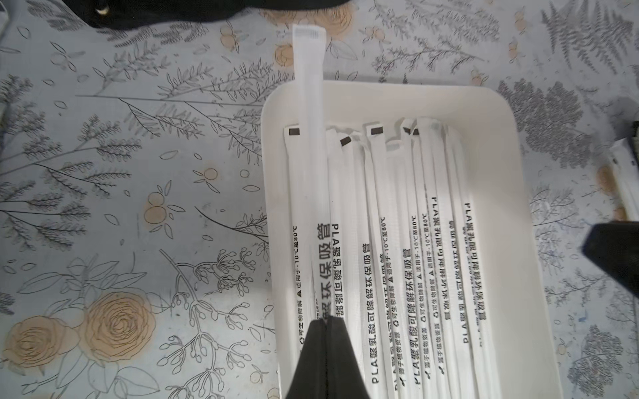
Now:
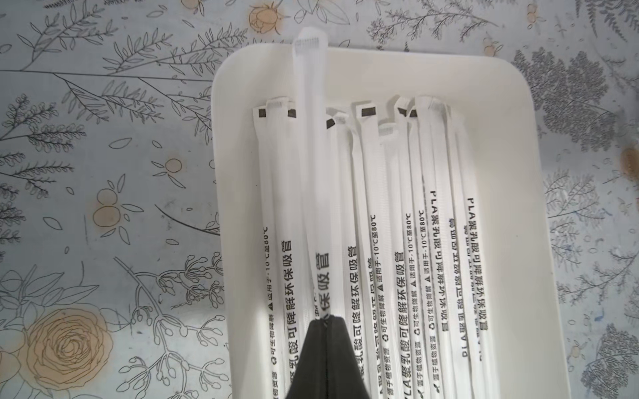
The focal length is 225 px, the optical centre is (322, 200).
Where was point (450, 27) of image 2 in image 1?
[442, 62]
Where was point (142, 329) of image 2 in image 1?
[180, 312]
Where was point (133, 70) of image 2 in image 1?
[181, 96]
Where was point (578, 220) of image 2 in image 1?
[560, 228]
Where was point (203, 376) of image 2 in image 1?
[230, 356]
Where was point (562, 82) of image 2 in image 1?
[541, 108]
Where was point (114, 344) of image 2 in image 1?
[157, 324]
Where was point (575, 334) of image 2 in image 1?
[561, 333]
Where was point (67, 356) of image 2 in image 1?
[118, 332]
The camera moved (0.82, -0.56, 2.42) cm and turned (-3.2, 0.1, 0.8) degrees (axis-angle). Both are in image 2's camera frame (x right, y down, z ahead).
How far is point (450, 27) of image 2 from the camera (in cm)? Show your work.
Same point in image 1: (442, 62)
Lens distortion: small, but non-square pixels can throw off triangulation
Depth ≈ 17.5 cm
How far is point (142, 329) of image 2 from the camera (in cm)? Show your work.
Same point in image 1: (180, 312)
Lens distortion: small, but non-square pixels can throw off triangulation
Depth ≈ 12.2 cm
